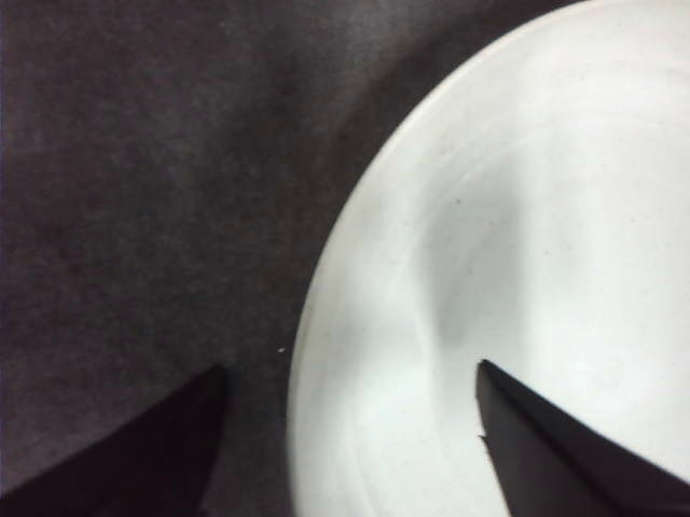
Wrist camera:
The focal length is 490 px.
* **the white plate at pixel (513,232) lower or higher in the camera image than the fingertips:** higher
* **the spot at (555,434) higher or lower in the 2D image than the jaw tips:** lower
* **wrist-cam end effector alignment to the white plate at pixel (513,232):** 1.8 inches to the right, 1.1 inches up
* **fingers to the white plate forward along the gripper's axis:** 1.2 inches
